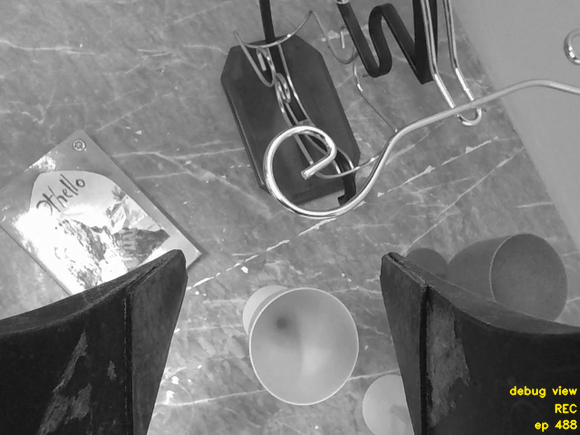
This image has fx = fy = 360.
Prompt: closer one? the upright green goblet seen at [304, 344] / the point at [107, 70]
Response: the upright green goblet seen at [304, 344]

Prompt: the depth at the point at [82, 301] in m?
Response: 0.088 m

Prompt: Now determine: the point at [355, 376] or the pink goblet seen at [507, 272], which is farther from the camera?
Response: the point at [355, 376]

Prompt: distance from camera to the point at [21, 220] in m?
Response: 0.378 m

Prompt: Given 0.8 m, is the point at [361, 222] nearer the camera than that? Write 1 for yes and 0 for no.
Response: 1

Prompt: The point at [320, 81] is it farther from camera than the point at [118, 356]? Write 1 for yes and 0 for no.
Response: 1

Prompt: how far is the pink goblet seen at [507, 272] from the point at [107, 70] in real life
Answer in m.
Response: 0.504 m

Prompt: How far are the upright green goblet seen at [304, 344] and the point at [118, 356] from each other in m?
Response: 0.274 m

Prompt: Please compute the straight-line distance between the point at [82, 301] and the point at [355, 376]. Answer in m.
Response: 0.405 m

